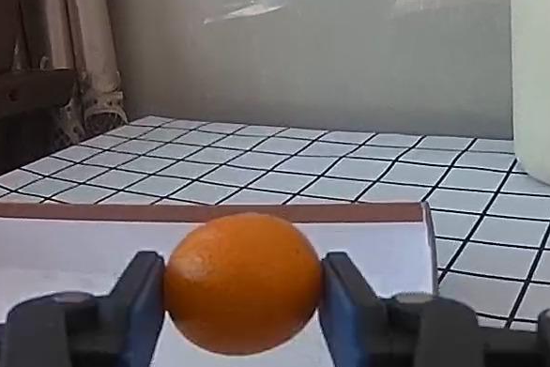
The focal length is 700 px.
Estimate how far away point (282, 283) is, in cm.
12.6
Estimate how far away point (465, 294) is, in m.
0.344
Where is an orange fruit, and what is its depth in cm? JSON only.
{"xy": [241, 276], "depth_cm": 12.6}
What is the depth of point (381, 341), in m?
0.096
